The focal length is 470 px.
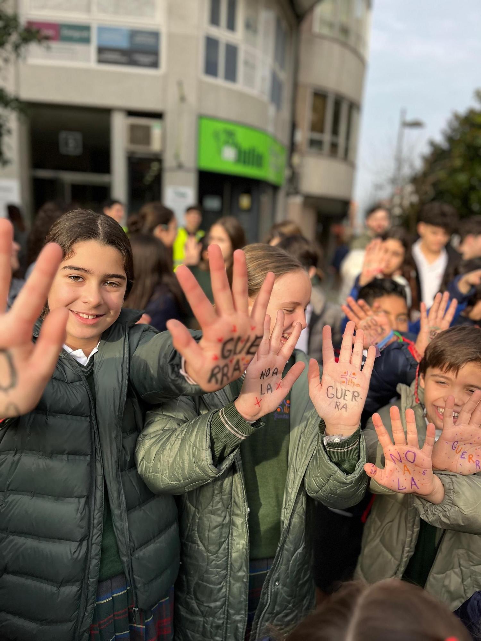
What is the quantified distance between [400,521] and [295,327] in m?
0.76

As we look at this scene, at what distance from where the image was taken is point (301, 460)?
4.85ft

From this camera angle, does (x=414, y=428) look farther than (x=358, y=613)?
Yes

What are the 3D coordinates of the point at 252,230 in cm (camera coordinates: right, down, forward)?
(37, -275, 1436)

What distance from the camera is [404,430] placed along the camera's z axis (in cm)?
164

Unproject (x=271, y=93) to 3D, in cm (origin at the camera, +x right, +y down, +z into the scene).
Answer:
(87, -650, 1343)

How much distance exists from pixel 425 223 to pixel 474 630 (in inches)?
145

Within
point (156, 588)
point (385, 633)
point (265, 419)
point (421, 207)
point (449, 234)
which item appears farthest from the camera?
point (421, 207)

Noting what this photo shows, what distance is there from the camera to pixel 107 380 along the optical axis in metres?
1.23

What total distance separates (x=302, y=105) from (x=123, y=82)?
24.7 ft

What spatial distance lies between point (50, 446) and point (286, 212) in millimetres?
16033

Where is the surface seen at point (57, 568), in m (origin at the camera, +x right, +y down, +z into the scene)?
(-0.48, 0.64, 1.22)

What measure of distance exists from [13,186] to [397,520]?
36.6 feet

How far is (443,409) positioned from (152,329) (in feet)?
3.31

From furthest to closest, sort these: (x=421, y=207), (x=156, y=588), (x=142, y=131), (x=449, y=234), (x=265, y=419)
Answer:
(x=421, y=207) > (x=142, y=131) > (x=449, y=234) > (x=265, y=419) > (x=156, y=588)

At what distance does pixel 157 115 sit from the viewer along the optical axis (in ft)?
37.5

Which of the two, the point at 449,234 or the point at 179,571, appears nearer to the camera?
the point at 179,571

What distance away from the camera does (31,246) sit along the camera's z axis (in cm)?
372

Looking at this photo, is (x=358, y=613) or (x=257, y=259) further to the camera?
(x=257, y=259)

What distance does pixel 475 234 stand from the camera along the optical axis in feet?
13.8

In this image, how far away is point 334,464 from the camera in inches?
52.2

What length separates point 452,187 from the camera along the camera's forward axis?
40.1 ft

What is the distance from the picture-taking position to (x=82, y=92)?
10.6m
